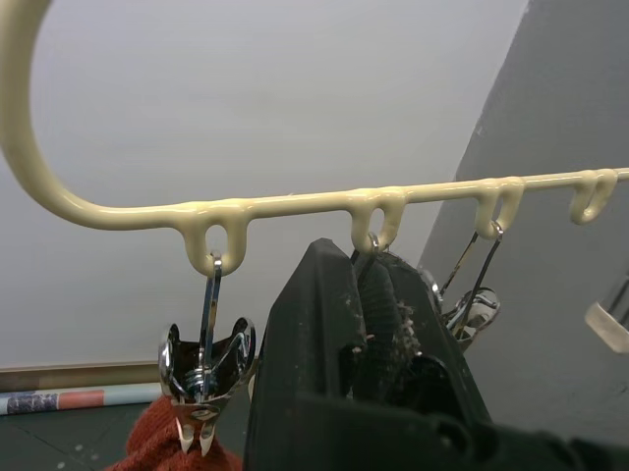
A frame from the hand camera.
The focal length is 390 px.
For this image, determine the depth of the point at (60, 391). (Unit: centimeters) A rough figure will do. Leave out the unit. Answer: 86
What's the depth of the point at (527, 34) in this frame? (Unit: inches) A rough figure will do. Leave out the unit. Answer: 30
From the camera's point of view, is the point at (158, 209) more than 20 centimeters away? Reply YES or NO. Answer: NO
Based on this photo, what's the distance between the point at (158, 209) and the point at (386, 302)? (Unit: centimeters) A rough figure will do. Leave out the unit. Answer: 6
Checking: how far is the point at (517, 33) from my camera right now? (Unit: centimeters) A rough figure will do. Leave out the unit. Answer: 77
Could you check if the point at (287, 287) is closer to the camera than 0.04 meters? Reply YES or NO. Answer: NO
